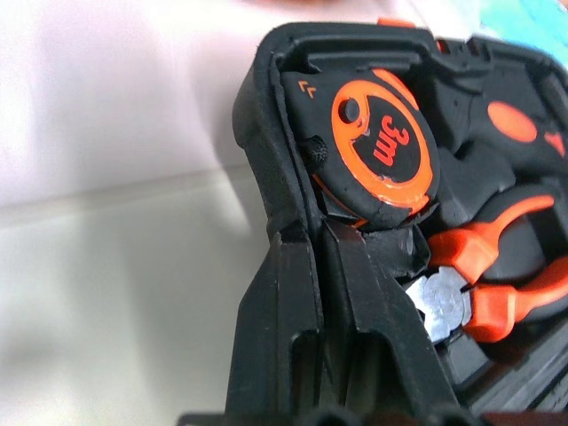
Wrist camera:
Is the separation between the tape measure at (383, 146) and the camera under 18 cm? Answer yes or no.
yes
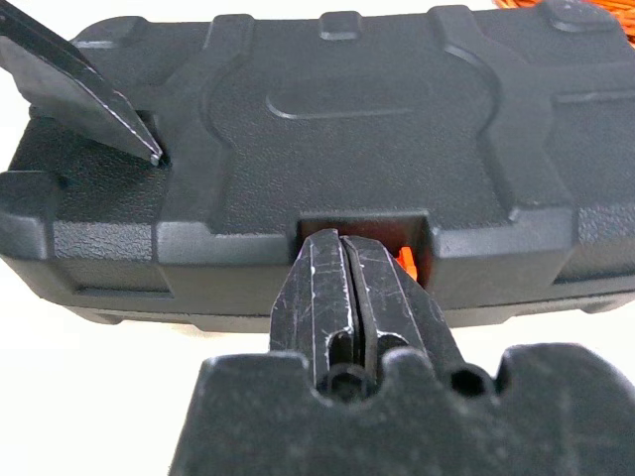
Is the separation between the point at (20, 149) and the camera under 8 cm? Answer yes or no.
no
